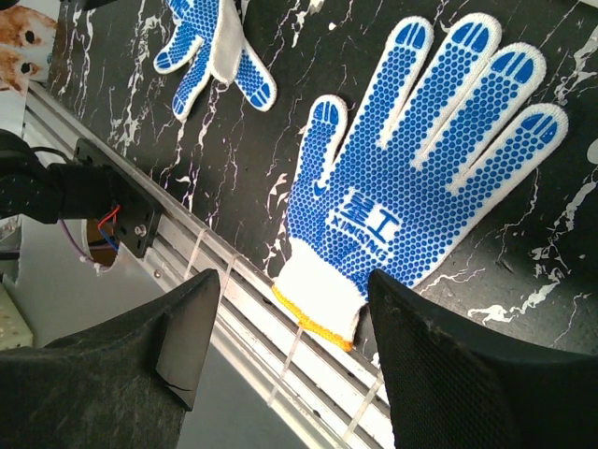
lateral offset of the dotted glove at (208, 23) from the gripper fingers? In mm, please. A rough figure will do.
left: 77 millimetres

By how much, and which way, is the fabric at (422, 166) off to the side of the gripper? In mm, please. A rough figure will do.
right: 78 millimetres

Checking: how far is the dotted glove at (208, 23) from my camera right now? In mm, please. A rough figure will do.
about 316 millimetres

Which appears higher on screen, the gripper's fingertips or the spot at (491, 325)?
the gripper's fingertips

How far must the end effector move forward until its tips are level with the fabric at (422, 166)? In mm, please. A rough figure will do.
about 93 millimetres

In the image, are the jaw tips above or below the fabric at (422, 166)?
below

